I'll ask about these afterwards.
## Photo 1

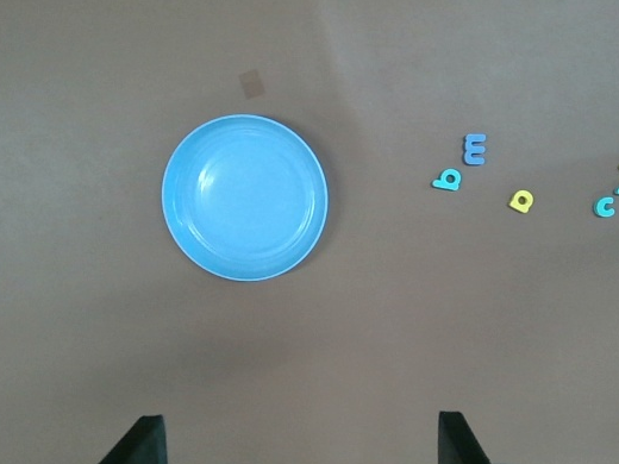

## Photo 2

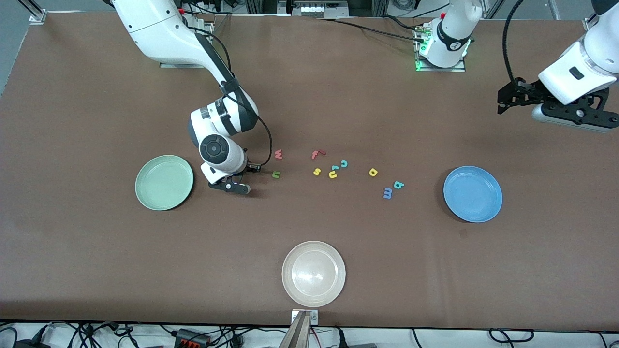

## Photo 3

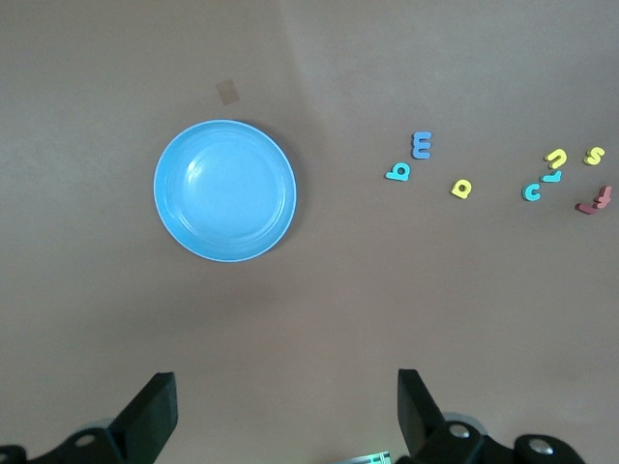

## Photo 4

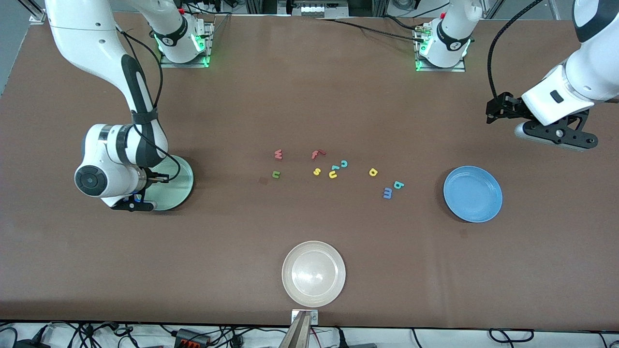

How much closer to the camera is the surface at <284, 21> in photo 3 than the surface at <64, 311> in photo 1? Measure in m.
0.123
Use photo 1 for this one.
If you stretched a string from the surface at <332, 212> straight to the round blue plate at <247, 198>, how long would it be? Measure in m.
0.107
